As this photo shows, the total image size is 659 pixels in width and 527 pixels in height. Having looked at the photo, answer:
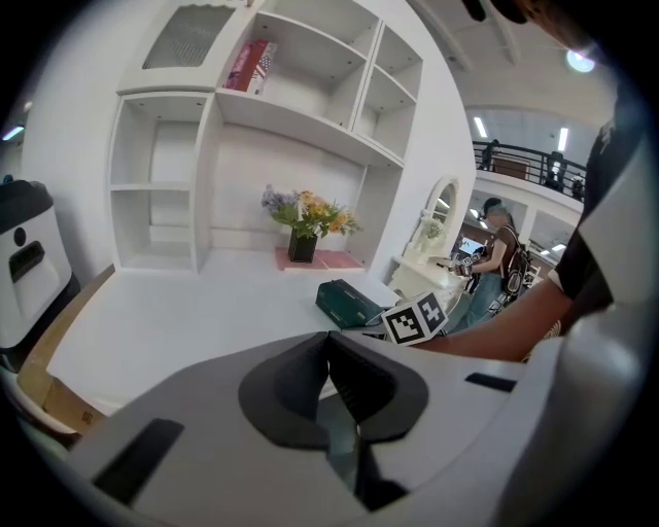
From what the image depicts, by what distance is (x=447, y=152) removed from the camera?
0.999 meters

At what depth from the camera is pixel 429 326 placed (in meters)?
0.197

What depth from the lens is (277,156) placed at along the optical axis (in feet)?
1.841

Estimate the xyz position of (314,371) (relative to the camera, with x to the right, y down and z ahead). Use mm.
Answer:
(-8, 69, 83)

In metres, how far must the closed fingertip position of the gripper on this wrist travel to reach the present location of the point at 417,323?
0.166

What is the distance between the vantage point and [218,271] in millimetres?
447

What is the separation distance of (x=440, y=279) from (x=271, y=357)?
1230 millimetres

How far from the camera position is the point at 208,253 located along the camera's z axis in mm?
518

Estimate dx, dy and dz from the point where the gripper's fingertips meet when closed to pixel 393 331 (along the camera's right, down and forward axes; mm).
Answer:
(101, 67, 122)

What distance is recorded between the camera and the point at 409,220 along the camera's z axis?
111.9 cm

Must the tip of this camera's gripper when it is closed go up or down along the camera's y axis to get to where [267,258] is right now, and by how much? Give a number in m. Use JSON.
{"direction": "up", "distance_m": 0.056}

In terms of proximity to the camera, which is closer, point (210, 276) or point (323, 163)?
point (210, 276)

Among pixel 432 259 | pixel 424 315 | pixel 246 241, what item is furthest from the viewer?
pixel 432 259

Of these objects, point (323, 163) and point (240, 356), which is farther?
point (323, 163)

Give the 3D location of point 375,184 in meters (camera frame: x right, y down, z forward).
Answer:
(0.237, -0.373, 0.712)

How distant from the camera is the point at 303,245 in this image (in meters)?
0.596

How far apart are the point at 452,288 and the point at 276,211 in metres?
1.304

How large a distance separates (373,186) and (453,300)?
1.428 metres

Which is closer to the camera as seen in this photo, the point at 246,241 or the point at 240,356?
the point at 240,356

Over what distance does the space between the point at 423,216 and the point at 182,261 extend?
1.528m

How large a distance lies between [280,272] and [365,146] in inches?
21.63

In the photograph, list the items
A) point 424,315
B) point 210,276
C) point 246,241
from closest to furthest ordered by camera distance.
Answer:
point 424,315, point 210,276, point 246,241

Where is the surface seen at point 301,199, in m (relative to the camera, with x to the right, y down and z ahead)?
(-0.079, -0.180, 0.442)

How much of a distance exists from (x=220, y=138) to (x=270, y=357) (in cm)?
71.0

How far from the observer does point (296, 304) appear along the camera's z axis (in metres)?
0.417

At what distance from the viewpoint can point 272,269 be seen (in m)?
0.554

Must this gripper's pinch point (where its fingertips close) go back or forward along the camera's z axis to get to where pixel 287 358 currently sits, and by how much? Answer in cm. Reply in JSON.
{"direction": "back", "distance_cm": 4.3}
